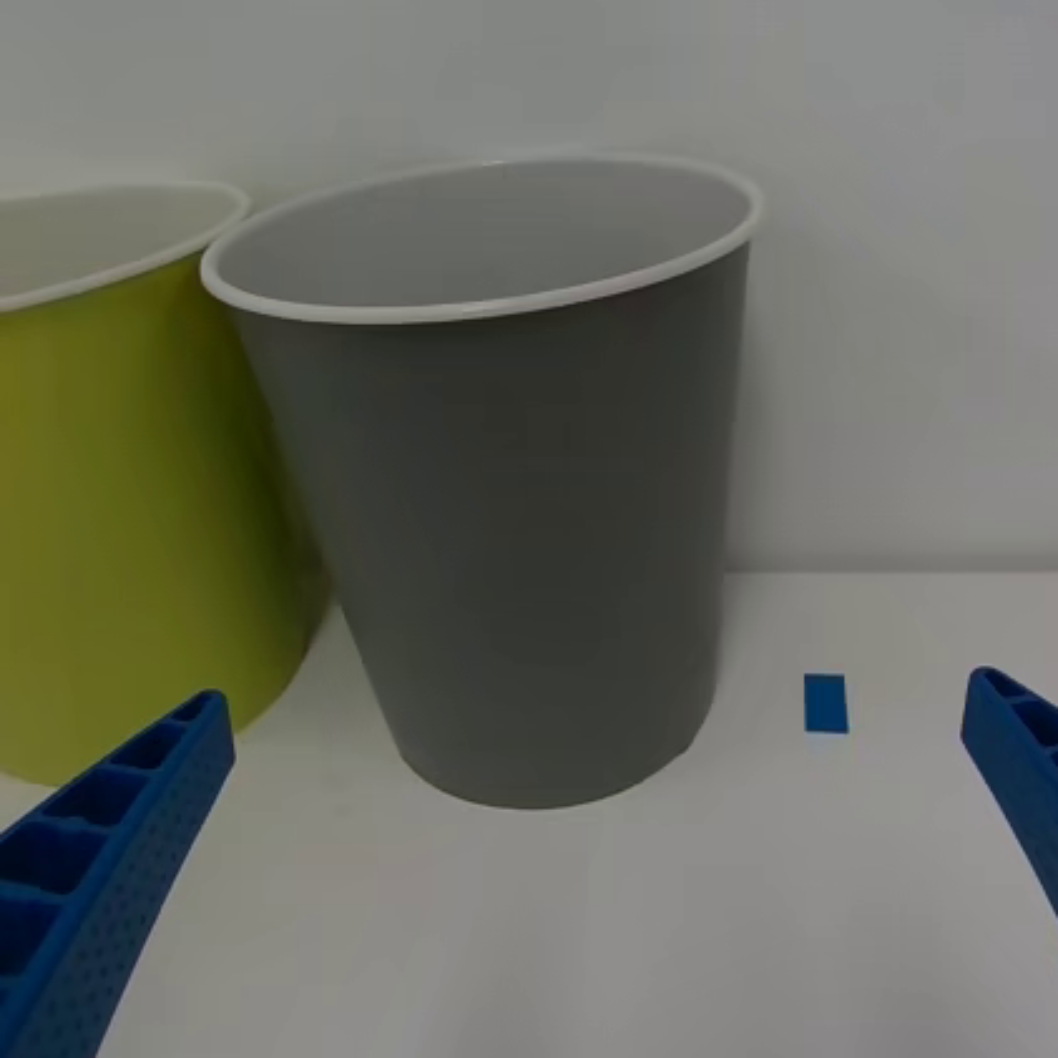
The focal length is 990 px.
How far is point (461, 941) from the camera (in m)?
0.358
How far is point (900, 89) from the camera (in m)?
0.433
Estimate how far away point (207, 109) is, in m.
0.478
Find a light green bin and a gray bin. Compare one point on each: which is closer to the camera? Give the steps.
Light green bin: at (124, 498), depth ≈ 38.2 cm
Gray bin: at (541, 546), depth ≈ 34.1 cm
Compare the depths: 34.1 < 38.2
Closer: gray bin
